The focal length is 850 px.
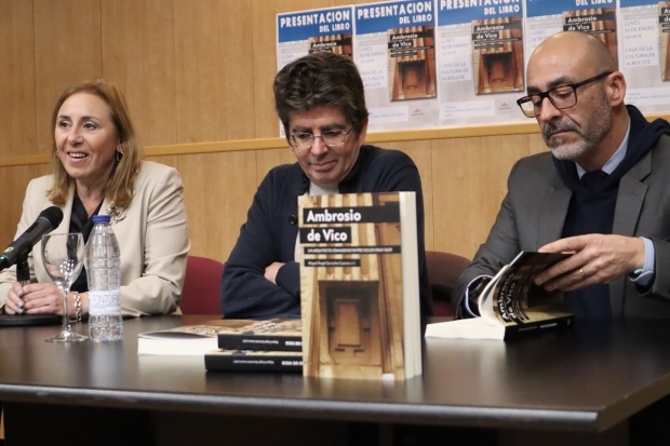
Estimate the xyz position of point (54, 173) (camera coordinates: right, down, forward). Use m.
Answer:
(-1.05, -0.19, 3.20)

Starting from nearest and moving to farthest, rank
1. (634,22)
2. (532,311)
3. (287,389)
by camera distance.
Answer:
(287,389)
(532,311)
(634,22)

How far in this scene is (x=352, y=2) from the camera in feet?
14.6

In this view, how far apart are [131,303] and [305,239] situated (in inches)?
58.9

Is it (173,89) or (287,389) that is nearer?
(287,389)

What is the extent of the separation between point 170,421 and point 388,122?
116 inches

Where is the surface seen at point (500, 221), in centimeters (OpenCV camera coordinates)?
(51, 0, 261)

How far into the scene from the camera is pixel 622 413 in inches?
41.3

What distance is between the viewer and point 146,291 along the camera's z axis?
8.77 feet

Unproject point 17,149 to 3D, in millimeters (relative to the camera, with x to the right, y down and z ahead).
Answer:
(-2002, -464, 5371)

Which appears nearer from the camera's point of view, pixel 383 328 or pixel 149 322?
pixel 383 328

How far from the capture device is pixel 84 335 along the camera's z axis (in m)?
2.04

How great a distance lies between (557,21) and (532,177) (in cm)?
166

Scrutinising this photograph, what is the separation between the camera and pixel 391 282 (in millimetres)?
1194

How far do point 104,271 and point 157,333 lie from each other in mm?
376

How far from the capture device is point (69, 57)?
5.25 meters

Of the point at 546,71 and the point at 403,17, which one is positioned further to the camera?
the point at 403,17

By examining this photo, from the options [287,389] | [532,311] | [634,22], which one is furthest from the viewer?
[634,22]

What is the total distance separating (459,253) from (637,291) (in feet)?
6.89

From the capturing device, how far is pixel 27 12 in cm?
539

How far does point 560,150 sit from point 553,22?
177 centimetres

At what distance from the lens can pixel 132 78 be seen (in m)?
5.05

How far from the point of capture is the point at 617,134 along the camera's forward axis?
2492mm
